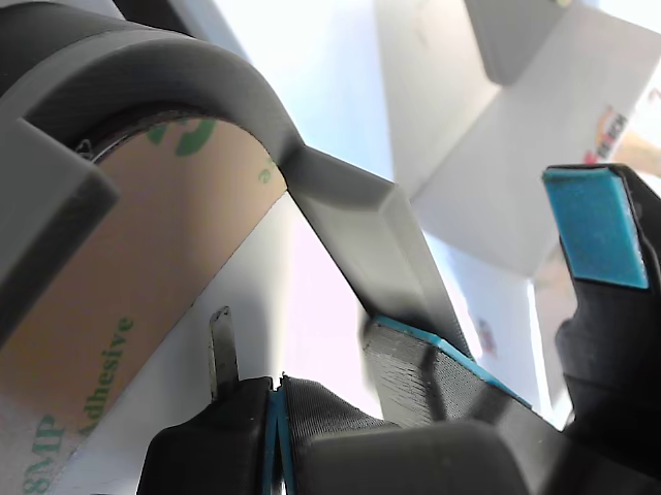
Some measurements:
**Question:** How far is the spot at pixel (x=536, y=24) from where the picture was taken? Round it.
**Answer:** 35 centimetres.

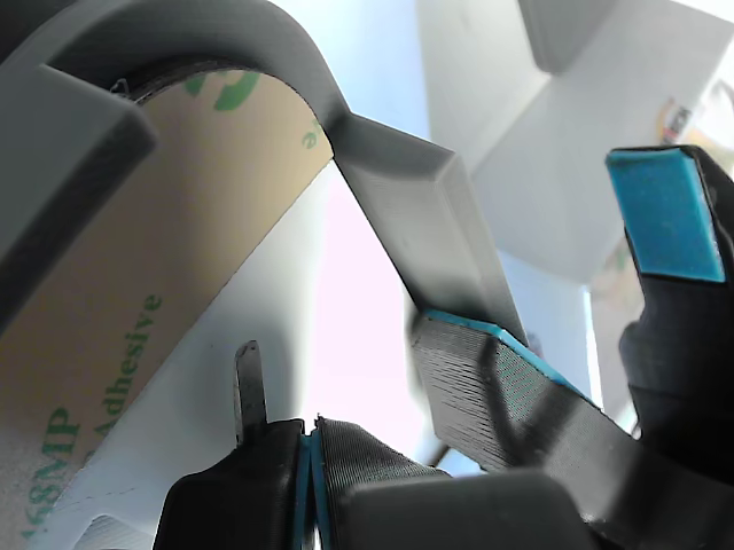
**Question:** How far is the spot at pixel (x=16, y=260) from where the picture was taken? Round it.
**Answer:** 6 centimetres.

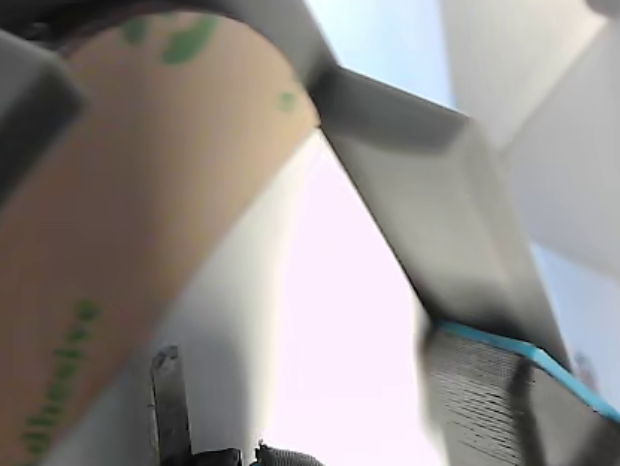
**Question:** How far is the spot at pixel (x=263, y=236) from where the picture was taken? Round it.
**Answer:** 12 centimetres.

